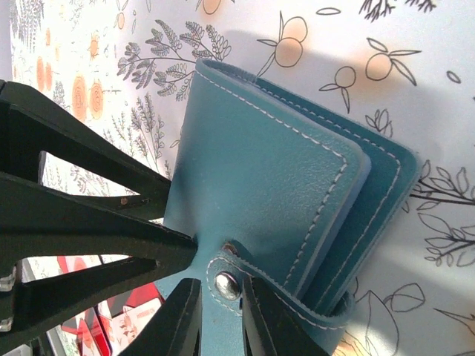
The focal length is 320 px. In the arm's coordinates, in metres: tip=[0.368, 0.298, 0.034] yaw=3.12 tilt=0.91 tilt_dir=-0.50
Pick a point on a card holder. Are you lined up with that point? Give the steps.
Card holder: pixel (292, 185)
Where the gripper would land if it went straight down: (237, 290)
Gap right in the picture ≈ 0.018 m
Gap up in the picture ≈ 0.033 m
Picture right, in the arm's axes = (cos(yaw), sin(yaw)) = (cos(3.12), sin(3.12)) = (-1.000, 0.022)
Picture up, in the arm's axes = (-sin(yaw), cos(yaw)) = (-0.022, -1.000)
Move = gap right × picture right + gap up × picture up = 0.018 × (-1.000, 0.022) + 0.033 × (-0.022, -1.000) = (-0.019, -0.033) m
Target = tip + move = (0.368, 0.298) + (-0.019, -0.033) = (0.349, 0.265) m
Length of the move = √((-0.019)² + (-0.033)²) = 0.038 m
Lined up (within 0.02 m)? 0.038 ≥ 0.02, so no
